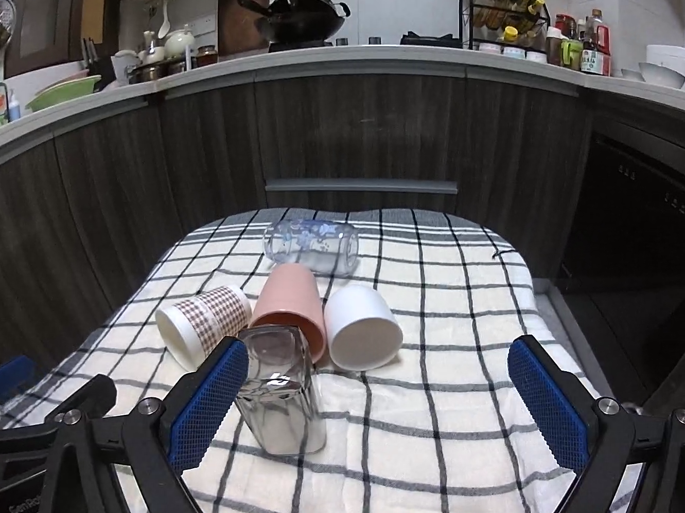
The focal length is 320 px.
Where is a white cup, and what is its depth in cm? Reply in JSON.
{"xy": [363, 330], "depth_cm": 26.5}
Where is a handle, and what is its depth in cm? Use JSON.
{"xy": [245, 2], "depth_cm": 63.6}
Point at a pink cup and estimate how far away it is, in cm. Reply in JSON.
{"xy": [288, 299], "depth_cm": 27.3}
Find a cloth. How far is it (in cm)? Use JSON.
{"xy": [434, 464], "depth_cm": 20.1}
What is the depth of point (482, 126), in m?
0.80
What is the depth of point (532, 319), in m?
0.34
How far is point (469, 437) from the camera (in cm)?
22.1
